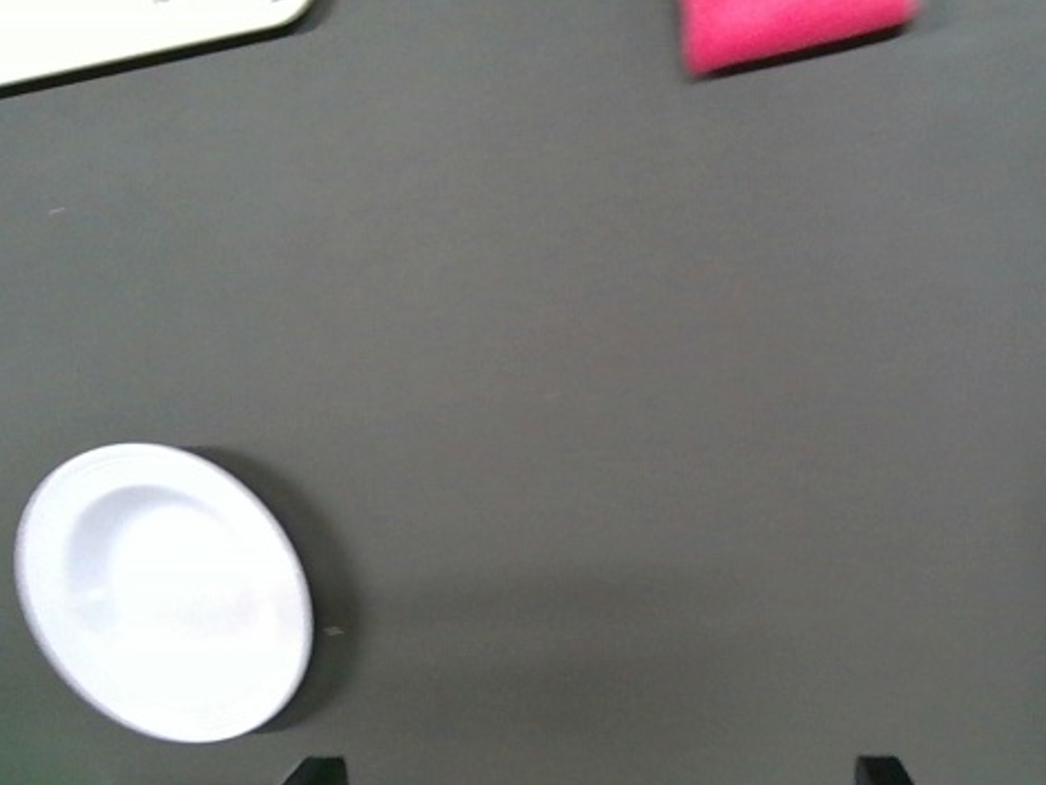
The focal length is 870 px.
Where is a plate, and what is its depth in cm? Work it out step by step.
Pixel: (161, 589)
Edge pixels: (48, 477), (280, 709)
Span in the image = √((280 − 48)² + (709 − 477)²) = 328 px
Physical span ≈ 22.4 cm
Depth = focal length × physical span / span in the image = 870 × 22.4 / 328 = 59.4 cm
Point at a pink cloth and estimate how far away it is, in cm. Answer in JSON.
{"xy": [757, 1], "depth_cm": 44.9}
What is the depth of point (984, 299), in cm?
49.0
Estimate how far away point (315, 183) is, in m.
0.533
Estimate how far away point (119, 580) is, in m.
0.624
